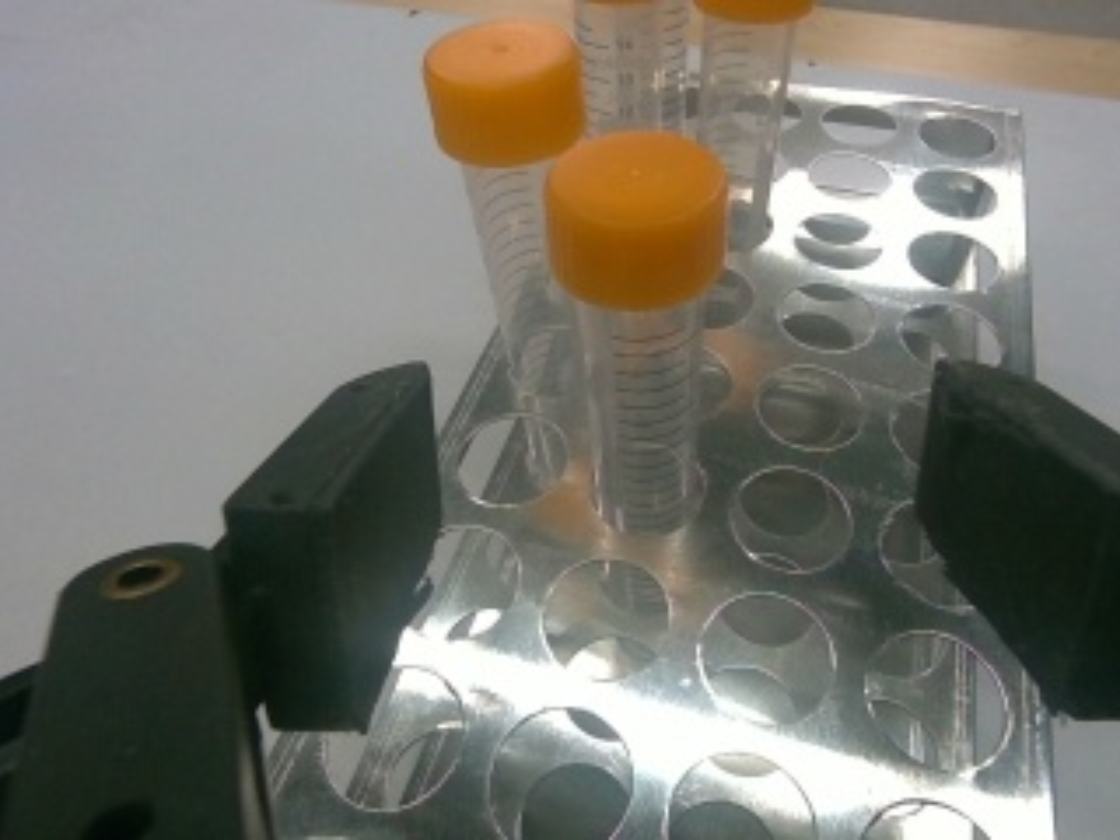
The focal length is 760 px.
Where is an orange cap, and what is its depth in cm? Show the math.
Position in the image: (505, 96)
Edge pixels: (433, 100), (580, 87)
Size in the image = √((580 - 433)² + (100 - 87)²) = 148 px
Actual size ≈ 1.9 cm
Distance = focal length × actual size / size in the image = 760 × 1.9 / 148 = 9.8 cm
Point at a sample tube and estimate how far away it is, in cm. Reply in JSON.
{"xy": [635, 197], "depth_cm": 8.1}
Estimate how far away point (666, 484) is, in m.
0.115
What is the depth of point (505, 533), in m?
0.120
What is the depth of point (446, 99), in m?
0.097
